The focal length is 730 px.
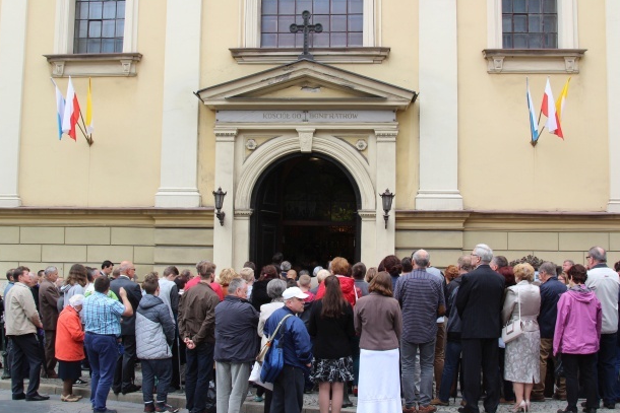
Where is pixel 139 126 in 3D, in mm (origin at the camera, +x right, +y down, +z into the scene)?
(-3766, -1776, 16190)

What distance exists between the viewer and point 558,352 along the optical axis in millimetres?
9811

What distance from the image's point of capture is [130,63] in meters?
16.2

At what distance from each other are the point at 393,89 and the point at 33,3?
8555 mm

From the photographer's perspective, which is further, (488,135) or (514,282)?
(488,135)

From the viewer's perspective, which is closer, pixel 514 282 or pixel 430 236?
pixel 514 282

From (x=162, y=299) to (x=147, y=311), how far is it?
1.86 feet

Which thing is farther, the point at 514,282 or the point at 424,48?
the point at 424,48

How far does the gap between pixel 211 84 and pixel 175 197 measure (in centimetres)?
261

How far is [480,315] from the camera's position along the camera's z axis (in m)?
9.34

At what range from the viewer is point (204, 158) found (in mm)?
15939

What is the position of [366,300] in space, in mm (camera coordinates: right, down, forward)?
(668, 1119, 8665)

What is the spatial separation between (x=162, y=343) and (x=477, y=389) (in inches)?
164

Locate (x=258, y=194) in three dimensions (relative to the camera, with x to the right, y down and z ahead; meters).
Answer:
(-1.13, -0.27, 16.08)

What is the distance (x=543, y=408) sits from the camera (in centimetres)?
990

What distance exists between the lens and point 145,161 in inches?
634

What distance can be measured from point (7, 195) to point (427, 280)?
10.9 meters

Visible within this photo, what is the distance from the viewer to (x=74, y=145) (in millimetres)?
16287

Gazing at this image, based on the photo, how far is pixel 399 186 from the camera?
50.9ft

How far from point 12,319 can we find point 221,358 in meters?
3.67

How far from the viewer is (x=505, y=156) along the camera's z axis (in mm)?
15438
